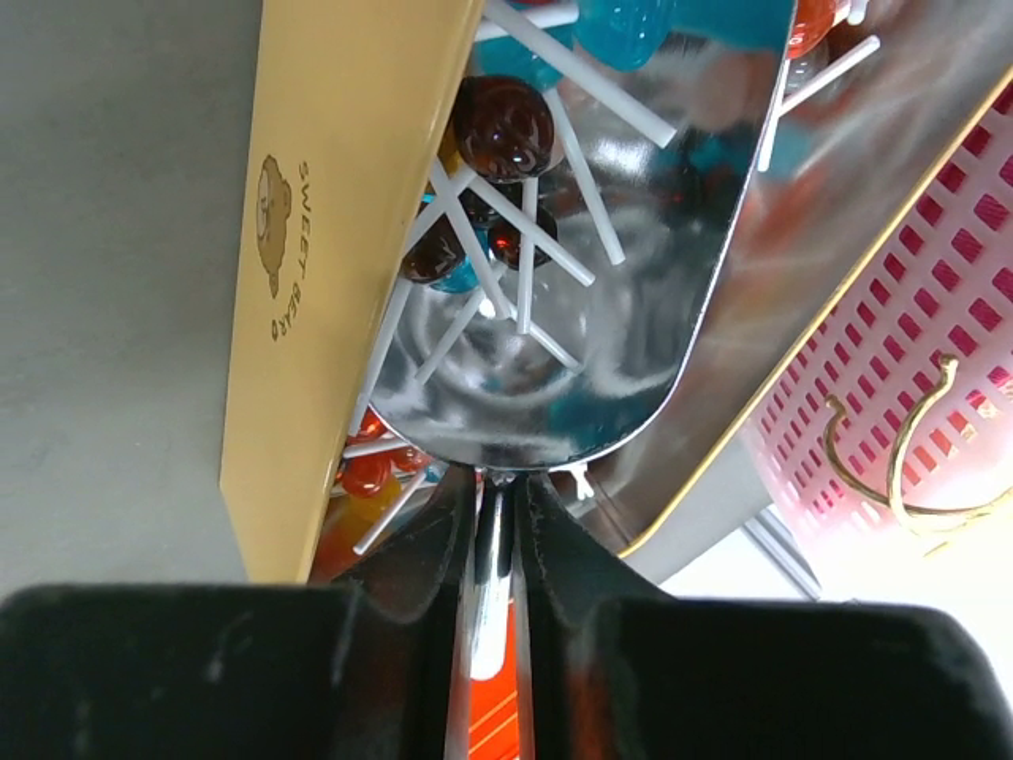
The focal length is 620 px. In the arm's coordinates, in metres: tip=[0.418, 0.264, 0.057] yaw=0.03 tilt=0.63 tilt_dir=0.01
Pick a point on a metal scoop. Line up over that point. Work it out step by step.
Metal scoop: at (633, 319)
Going straight down, the gripper lands at: (414, 376)
Error right in the image ≈ 0.025 m
Error up in the image ≈ 0.044 m
Image right, in the arm's axes = (cos(yaw), sin(yaw)) = (cos(0.03), sin(0.03)) = (1.000, 0.030)
Image up, in the arm's axes = (-sin(yaw), cos(yaw)) = (-0.030, 1.000)
Move = error right × image right + error up × image up = 0.025 × (1.000, 0.030) + 0.044 × (-0.030, 1.000) = (0.024, 0.045) m
Goal = tip + move = (0.418, 0.264) + (0.024, 0.045) = (0.442, 0.309) m
Length of the move = √(0.024² + 0.045²) = 0.051 m
Lined up before moving (within 0.02 m)? 0.051 ≥ 0.02, so no
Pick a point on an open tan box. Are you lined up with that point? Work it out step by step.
Open tan box: at (341, 254)
Going straight down, the gripper lands at: (414, 376)
Error right in the image ≈ -0.027 m
Error up in the image ≈ 0.082 m
Image right, in the arm's axes = (cos(yaw), sin(yaw)) = (cos(0.03), sin(0.03)) = (1.000, 0.030)
Image up, in the arm's axes = (-sin(yaw), cos(yaw)) = (-0.030, 1.000)
Move = error right × image right + error up × image up = -0.027 × (1.000, 0.030) + 0.082 × (-0.030, 1.000) = (-0.029, 0.081) m
Goal = tip + move = (0.418, 0.264) + (-0.029, 0.081) = (0.389, 0.345) m
Length of the move = √((-0.029)² + 0.081²) = 0.086 m
Lined up (within 0.02 m)? 0.086 ≥ 0.02, so no
